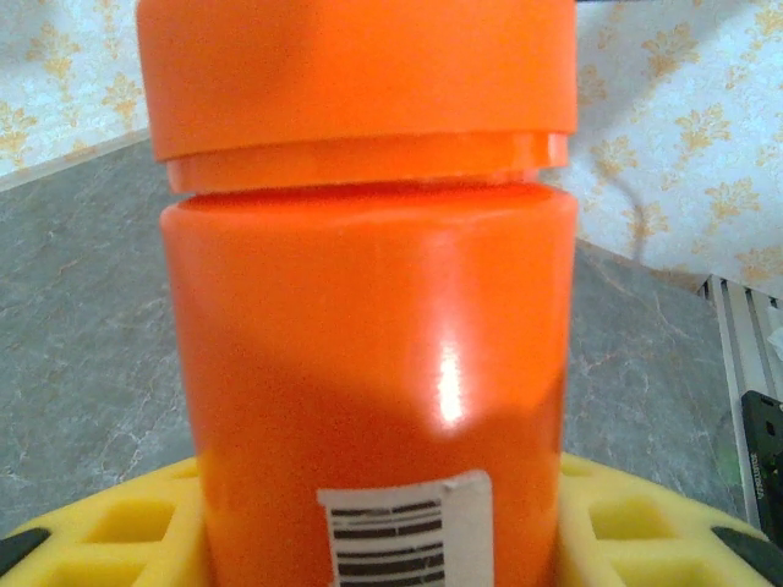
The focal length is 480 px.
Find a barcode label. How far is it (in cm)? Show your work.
Pixel: (414, 535)
Opposite edges: (329, 533), (492, 528)
Size in pixels = √((492 - 329)² + (533 - 528)²) = 163 px
Real size ≈ 1.9 cm
Depth = focal length · real size / size in pixels = 480 · 1.9 / 163 = 5.6 cm
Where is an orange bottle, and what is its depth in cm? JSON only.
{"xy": [371, 251], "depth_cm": 4.5}
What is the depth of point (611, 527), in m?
0.07
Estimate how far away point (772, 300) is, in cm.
59.4
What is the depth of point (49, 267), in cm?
40.3
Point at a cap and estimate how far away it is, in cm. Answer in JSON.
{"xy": [273, 92], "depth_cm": 4.5}
